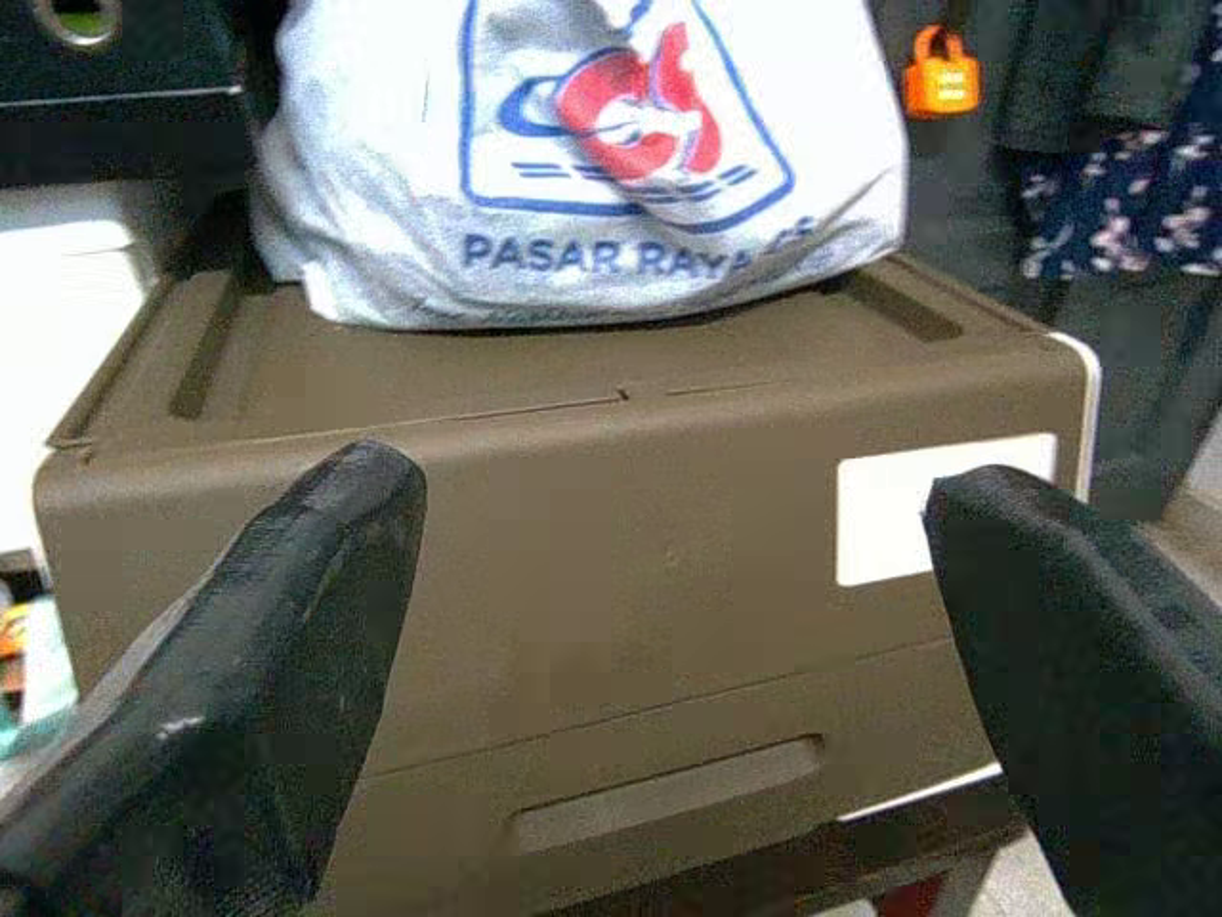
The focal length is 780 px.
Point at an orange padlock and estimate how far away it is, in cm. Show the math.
Position in the image: (940, 85)
Opposite edges: (905, 71), (978, 71)
Apparent size = 978 - 905 = 73 px
True size ≈ 6.6 cm
Depth = focal length * true size / apparent size = 780 * 6.6 / 73 = 70.5 cm
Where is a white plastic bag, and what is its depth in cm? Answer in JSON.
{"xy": [485, 163], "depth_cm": 32.6}
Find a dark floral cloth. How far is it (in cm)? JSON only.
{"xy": [1127, 205], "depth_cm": 84.1}
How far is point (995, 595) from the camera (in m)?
0.09
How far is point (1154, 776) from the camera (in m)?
0.06
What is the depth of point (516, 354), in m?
0.34
